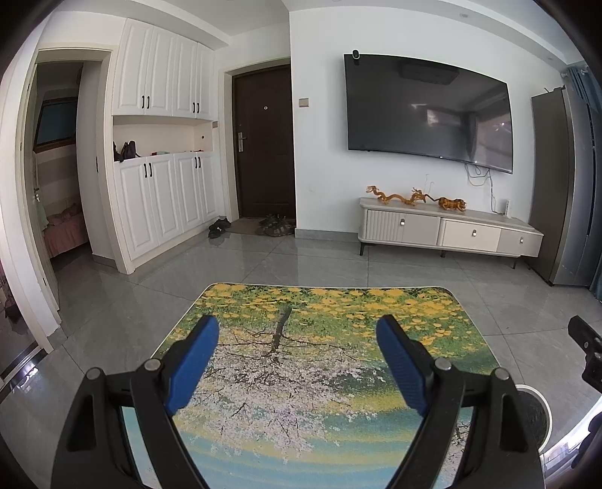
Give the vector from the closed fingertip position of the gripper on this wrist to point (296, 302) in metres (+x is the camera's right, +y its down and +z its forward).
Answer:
(-0.003, 0.068, 0.351)

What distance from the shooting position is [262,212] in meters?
2.891

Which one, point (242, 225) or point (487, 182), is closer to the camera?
point (487, 182)

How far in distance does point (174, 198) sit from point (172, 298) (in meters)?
1.172

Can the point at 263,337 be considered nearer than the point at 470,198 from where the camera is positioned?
Yes

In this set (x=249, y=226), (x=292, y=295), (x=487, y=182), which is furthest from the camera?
(x=249, y=226)

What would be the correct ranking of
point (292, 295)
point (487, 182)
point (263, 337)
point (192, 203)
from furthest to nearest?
point (192, 203) > point (487, 182) > point (292, 295) > point (263, 337)

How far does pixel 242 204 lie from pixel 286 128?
114.1 centimetres

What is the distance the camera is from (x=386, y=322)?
9.9 cm

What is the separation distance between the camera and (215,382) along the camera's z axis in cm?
28.7

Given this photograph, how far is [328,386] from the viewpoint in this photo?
0.281m

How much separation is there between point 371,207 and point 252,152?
1764mm

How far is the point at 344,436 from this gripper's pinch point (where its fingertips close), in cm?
20.4

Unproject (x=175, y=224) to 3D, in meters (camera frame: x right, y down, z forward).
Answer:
(-1.227, -0.291, 2.085)

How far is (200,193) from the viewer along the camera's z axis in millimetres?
2392

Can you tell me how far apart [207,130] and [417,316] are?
2.928 m

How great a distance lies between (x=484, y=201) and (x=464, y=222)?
47.1cm

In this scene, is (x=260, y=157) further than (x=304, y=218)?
Yes

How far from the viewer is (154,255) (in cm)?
184.8

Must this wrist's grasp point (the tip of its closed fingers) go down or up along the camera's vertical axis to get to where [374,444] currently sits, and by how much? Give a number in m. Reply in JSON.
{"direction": "down", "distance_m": 0.187}

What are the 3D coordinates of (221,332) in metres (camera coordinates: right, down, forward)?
(-0.140, 0.144, 0.392)

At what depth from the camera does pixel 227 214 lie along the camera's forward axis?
2.814m

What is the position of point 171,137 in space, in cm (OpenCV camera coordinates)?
(-140.6, -128.6, 205.3)

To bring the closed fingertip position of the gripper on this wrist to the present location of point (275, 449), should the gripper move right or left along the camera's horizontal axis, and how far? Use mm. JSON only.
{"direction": "left", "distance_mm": 25}

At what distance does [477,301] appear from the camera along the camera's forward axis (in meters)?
1.095

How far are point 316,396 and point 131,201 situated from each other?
1.981 metres

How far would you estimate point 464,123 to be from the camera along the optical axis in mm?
1320
